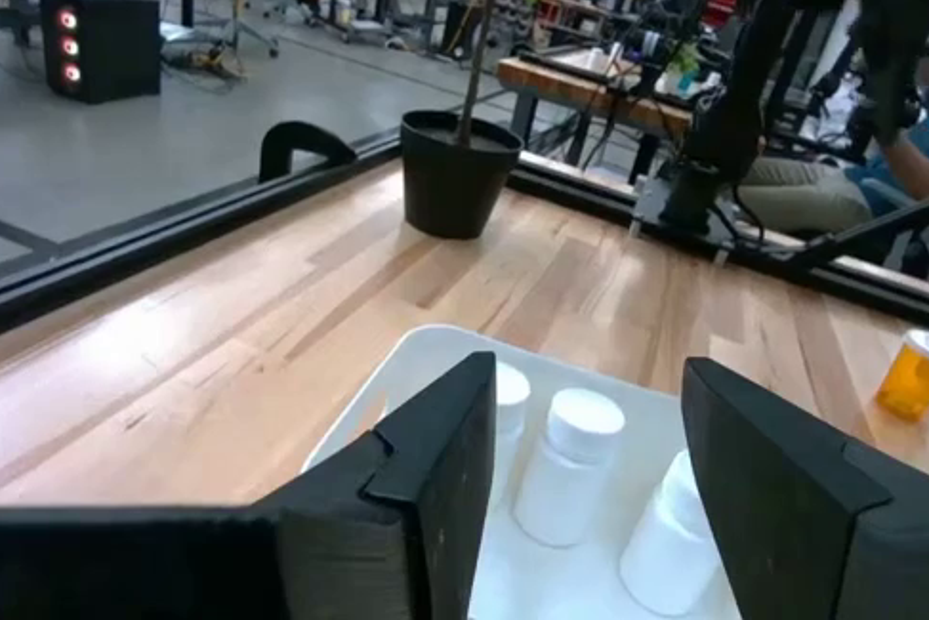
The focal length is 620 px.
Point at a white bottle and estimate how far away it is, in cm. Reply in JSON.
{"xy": [565, 477], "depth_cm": 29.5}
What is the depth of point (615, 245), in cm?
69.7
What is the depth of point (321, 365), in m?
0.394
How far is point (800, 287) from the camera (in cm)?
72.1
